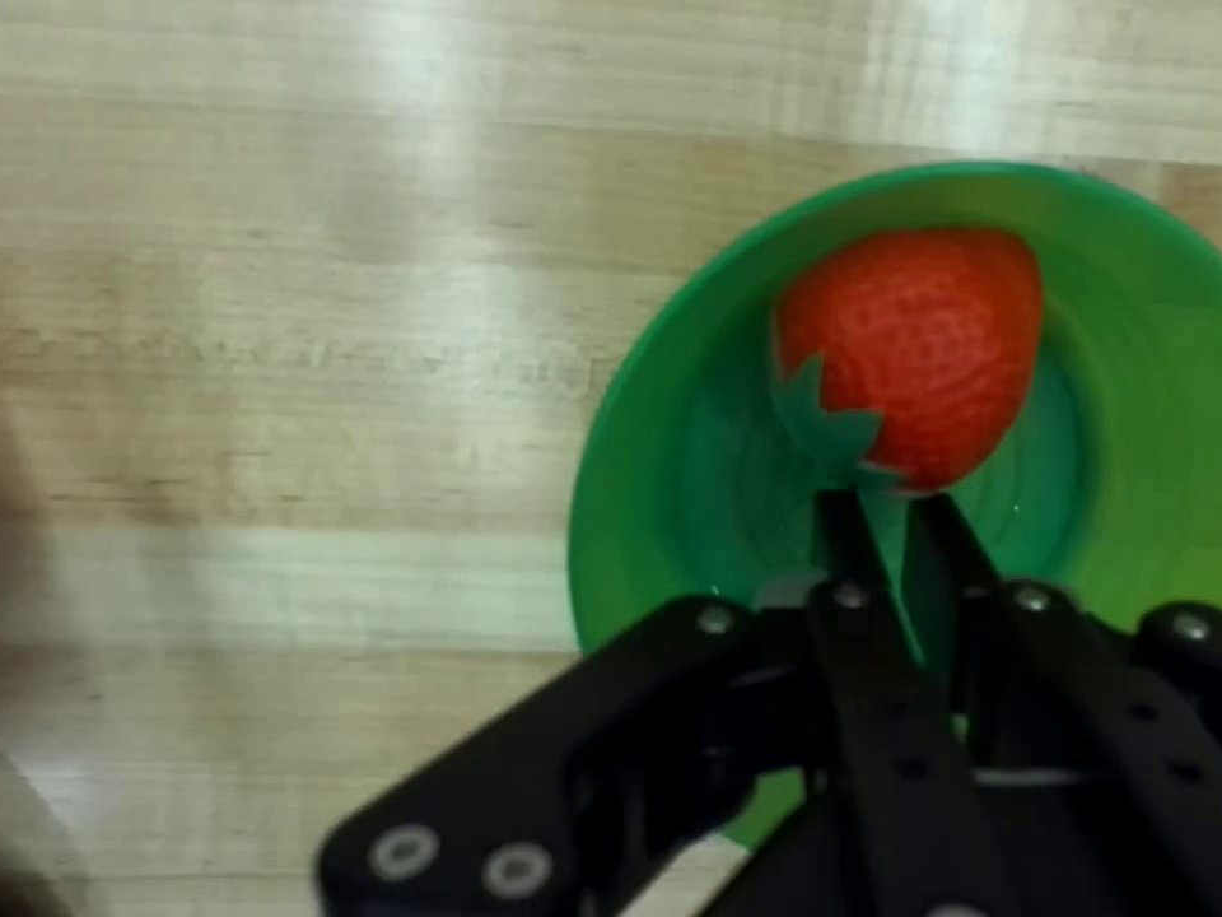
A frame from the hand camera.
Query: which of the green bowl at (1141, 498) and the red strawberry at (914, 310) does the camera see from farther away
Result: the green bowl
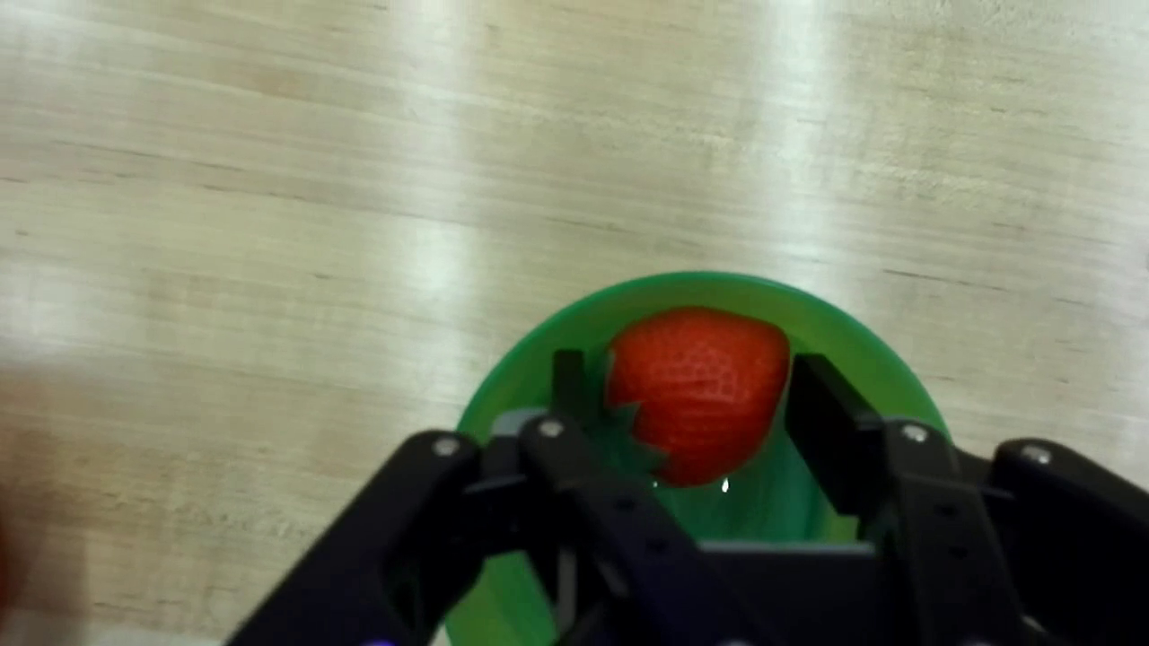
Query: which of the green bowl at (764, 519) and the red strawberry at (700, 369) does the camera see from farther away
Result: the green bowl
